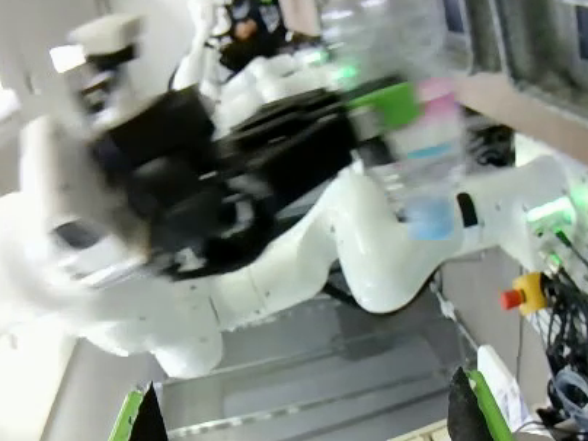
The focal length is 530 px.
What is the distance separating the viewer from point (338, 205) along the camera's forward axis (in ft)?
2.609

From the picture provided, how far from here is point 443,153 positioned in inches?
11.99

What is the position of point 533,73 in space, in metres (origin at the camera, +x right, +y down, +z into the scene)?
(0.241, -0.151, 0.488)

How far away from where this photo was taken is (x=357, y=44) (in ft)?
0.961

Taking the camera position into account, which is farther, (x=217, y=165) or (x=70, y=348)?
(x=70, y=348)

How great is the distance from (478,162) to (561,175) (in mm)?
1864

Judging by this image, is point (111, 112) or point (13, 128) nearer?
point (111, 112)

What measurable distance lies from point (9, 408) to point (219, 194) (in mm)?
2289

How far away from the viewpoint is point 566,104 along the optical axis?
0.428 meters

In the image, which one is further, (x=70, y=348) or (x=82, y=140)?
(x=70, y=348)

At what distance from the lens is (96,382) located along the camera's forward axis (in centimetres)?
288.4

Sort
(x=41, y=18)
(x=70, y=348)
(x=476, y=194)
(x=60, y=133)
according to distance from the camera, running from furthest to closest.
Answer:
(x=41, y=18)
(x=70, y=348)
(x=476, y=194)
(x=60, y=133)

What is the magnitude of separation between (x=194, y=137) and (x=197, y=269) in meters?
0.076

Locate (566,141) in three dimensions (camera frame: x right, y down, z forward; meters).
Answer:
(0.309, -0.093, 0.545)

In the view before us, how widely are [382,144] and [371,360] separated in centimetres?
399.6

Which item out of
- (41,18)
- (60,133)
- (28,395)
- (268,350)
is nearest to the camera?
(60,133)

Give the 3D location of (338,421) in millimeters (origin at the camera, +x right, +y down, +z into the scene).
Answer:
(324, 1446, 3643)

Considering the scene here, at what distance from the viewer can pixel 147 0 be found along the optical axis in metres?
5.004

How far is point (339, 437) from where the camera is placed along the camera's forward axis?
11.553 feet

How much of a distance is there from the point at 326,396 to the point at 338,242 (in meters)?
3.336

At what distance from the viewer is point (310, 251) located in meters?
0.787

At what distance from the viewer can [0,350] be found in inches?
82.46

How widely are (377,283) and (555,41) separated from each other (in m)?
0.406
